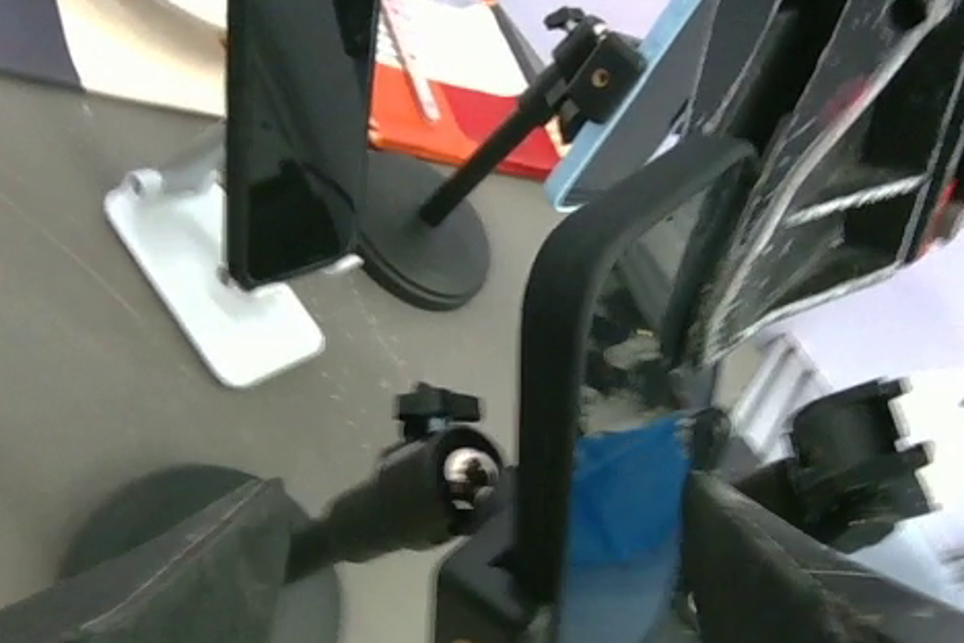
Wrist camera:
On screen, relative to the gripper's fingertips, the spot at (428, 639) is lower.
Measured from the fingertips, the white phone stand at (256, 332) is 270 mm away.
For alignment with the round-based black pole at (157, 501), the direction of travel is left.
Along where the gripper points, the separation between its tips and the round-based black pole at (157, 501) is 90 mm.
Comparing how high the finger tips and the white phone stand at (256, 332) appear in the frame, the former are lower.
